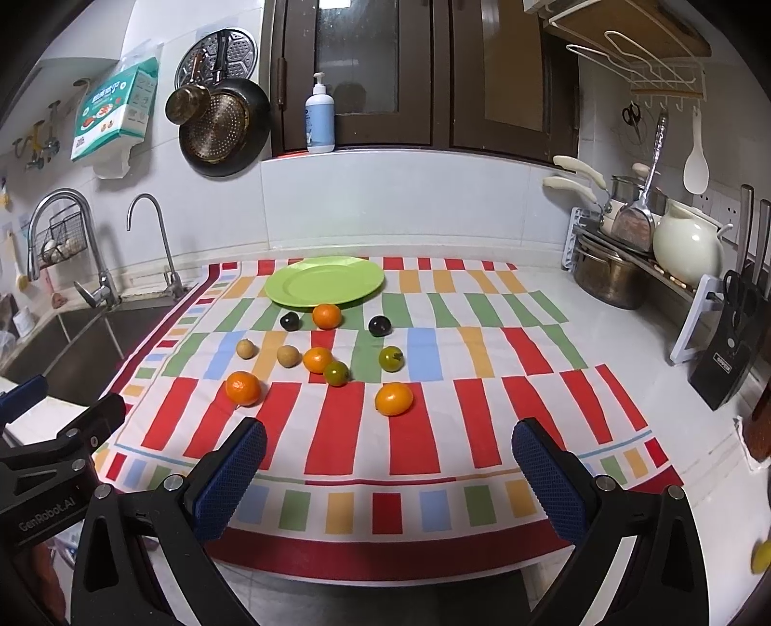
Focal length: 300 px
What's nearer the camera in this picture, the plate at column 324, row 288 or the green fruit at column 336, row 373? Looks like the green fruit.
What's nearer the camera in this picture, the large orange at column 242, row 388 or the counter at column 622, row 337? Looks like the large orange.
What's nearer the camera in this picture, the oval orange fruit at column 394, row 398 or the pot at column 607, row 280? Looks like the oval orange fruit.
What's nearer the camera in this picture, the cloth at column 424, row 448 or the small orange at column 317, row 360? Looks like the cloth.
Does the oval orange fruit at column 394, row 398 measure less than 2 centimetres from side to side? No
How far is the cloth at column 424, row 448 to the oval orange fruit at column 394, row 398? roughly 2.2 inches
